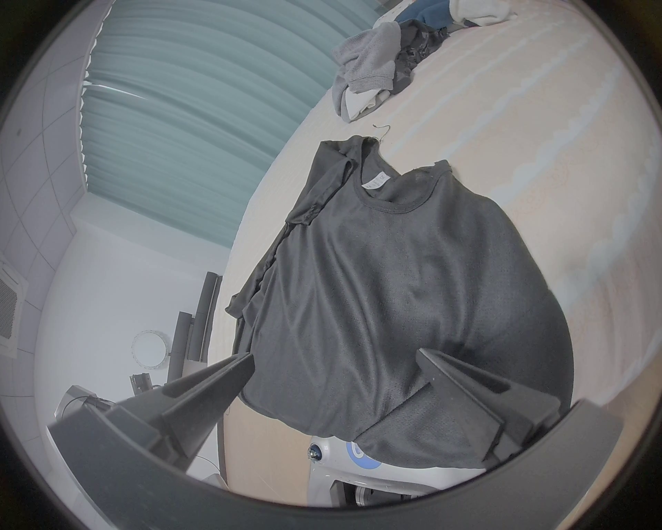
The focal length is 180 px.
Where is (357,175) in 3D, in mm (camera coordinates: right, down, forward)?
(38, -126, 233)

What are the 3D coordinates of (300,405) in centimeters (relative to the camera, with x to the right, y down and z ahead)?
(-3.6, 17.1, 18.2)

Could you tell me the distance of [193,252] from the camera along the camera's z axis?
2136 mm

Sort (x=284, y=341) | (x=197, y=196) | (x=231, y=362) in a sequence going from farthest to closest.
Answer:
(x=197, y=196) > (x=284, y=341) > (x=231, y=362)

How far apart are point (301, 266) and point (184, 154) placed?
2038 mm

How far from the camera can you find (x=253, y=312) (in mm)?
357

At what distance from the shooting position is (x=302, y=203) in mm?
300

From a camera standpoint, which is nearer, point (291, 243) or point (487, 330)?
point (487, 330)

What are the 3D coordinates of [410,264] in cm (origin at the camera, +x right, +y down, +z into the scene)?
(6.4, 0.0, 13.4)

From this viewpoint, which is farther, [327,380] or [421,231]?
[327,380]

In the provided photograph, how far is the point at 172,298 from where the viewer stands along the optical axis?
1917 millimetres

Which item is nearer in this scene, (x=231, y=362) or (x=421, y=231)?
(x=231, y=362)

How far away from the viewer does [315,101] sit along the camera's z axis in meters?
1.106

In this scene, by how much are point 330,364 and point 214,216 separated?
2.479m

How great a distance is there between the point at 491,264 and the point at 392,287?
0.076 meters

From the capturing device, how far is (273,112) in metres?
1.146

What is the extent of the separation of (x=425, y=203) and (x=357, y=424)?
199 millimetres

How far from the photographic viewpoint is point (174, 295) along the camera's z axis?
1944 millimetres

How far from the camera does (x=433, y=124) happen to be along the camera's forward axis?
0.510 feet

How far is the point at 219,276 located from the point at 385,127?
8.796ft

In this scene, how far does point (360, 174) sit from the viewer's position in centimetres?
23.0

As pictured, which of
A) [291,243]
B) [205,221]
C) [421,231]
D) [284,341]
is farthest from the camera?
[205,221]
